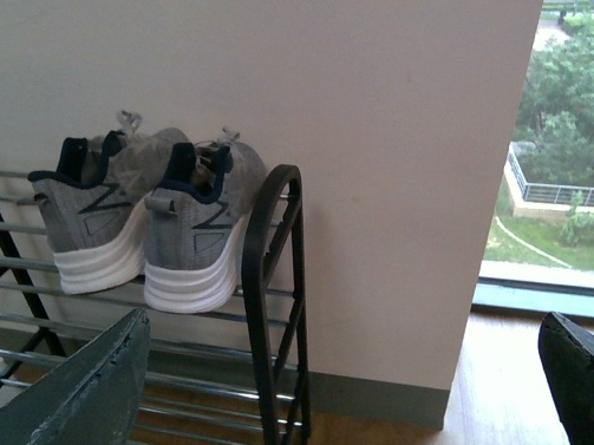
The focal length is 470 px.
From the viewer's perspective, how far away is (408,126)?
0.55 metres

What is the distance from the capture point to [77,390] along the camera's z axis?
2.91 inches

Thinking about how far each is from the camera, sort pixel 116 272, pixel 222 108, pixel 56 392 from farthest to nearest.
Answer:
pixel 222 108
pixel 116 272
pixel 56 392

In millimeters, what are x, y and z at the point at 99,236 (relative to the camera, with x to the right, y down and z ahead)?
(-182, 13, 437)

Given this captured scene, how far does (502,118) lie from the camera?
524mm

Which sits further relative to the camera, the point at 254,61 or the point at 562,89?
the point at 562,89

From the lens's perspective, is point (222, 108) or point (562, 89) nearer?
point (222, 108)

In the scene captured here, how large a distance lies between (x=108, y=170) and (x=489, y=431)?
2.579ft

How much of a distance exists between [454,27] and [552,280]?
0.86m

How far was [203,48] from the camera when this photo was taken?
54.4cm

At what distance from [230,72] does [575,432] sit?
0.53 metres

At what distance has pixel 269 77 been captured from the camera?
0.55 m

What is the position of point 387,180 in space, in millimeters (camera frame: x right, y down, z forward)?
(114, -53, 588)

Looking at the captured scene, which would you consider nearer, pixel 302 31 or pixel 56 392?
pixel 56 392

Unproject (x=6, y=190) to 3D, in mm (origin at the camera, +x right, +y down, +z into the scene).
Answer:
(-440, -48, 716)

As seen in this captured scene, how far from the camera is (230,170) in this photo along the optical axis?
461 millimetres

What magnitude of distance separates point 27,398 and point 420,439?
2.899ft

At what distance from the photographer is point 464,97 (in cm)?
52.0

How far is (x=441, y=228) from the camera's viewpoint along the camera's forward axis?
0.61 meters

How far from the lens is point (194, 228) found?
1.349 feet

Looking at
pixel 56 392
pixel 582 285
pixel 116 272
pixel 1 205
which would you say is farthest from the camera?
pixel 582 285

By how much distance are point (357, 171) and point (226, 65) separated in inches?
7.96
